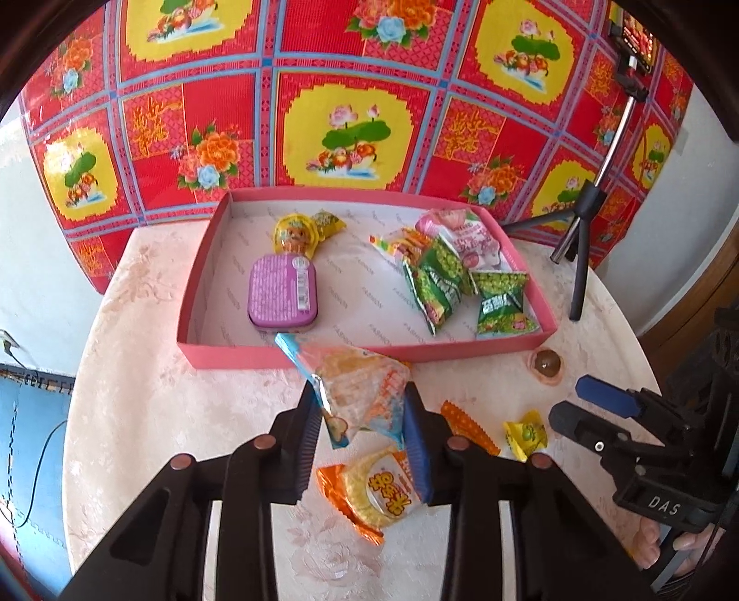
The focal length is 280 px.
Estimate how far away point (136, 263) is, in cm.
20.0
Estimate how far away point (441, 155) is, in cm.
23.7
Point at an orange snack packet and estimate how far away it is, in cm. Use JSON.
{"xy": [463, 424], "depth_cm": 15.3}
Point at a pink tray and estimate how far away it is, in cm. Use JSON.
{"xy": [219, 276], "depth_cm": 20.7}
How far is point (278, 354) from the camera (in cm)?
15.0
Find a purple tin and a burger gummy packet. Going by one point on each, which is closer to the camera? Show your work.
Purple tin: pixel (283, 299), depth ≈ 18.4 cm
Burger gummy packet: pixel (358, 384), depth ≈ 10.6 cm
Compare the depths: 10.6 < 18.4
Answer: burger gummy packet
